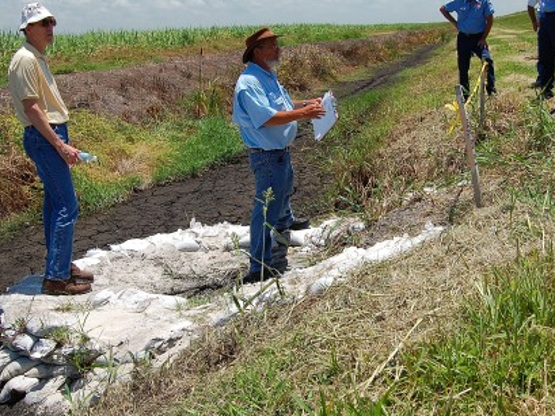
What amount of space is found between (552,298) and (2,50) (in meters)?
18.0

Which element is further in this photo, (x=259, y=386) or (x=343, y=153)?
(x=343, y=153)

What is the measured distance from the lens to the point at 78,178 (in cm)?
836

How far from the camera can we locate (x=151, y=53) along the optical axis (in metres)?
20.8

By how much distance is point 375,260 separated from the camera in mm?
3751

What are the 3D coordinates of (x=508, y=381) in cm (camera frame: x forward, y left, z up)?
(217, -77, -58)

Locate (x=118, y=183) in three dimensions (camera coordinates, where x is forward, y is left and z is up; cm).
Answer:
(860, 205, 32)

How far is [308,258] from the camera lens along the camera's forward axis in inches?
213

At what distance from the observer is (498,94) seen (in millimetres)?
8259

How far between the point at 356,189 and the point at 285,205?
6.86 ft

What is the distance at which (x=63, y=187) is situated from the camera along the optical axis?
184 inches

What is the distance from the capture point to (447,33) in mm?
52282

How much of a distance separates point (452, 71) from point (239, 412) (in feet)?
40.8

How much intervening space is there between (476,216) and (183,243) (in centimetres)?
286

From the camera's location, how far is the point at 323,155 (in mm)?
9278

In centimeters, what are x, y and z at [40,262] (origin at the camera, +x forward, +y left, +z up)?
(619, 220, -50)

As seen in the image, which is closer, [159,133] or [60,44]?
[159,133]

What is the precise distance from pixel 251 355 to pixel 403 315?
730mm

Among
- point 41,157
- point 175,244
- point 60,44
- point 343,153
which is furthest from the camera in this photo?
point 60,44

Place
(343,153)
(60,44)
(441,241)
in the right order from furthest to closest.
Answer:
(60,44)
(343,153)
(441,241)

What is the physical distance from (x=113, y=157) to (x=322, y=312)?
7103mm

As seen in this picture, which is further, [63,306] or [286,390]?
[63,306]

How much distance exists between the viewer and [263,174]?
4.82m
